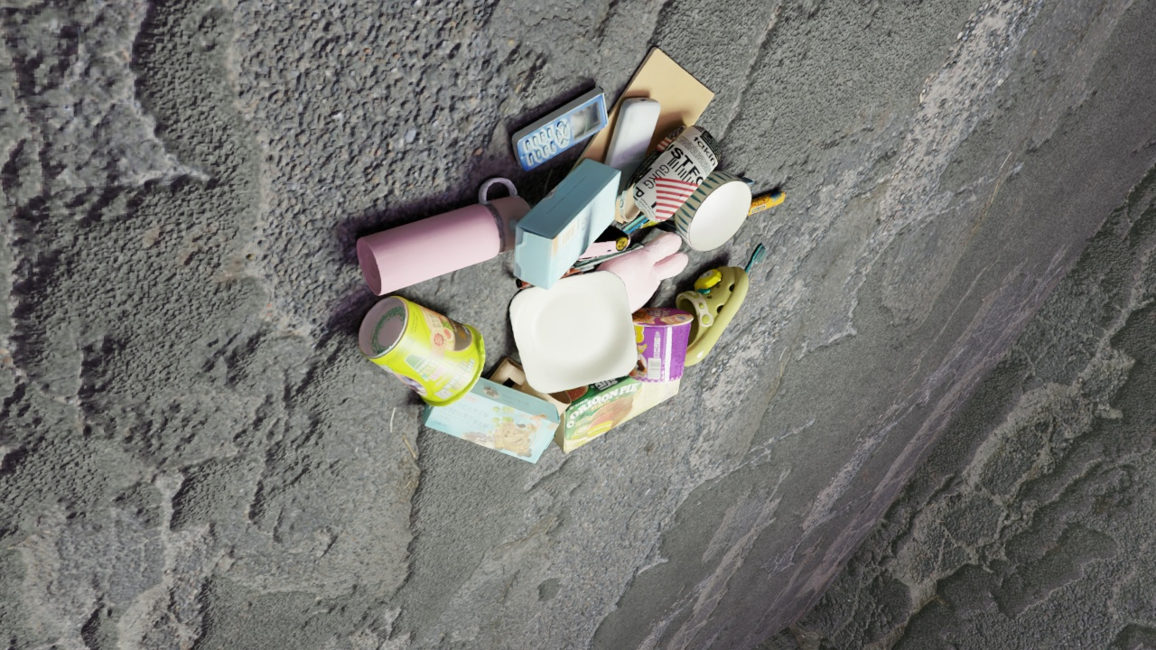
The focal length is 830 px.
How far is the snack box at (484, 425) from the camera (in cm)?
113.4
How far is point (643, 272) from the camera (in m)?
1.165
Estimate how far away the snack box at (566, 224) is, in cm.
97.4
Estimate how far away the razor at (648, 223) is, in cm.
117.9
